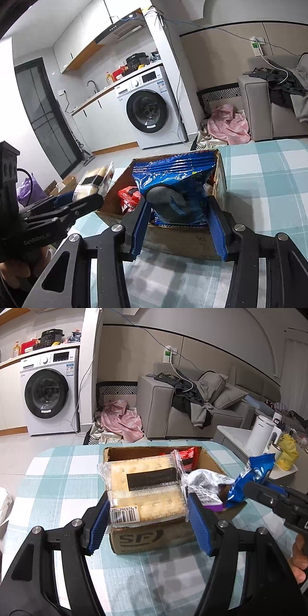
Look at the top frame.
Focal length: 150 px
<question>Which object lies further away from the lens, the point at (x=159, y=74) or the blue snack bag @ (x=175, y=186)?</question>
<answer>The point at (x=159, y=74), I'd say.</answer>
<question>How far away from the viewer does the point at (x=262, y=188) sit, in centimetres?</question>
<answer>It's about 26.9cm away.</answer>
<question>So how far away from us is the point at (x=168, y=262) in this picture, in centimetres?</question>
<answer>About 22.7cm.</answer>
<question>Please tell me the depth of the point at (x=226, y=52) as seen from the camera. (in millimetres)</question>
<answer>Somewhere near 1532mm.</answer>
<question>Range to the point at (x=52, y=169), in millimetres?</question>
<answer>Its depth is about 1539mm.</answer>
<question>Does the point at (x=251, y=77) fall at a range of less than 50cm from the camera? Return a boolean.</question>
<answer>False</answer>
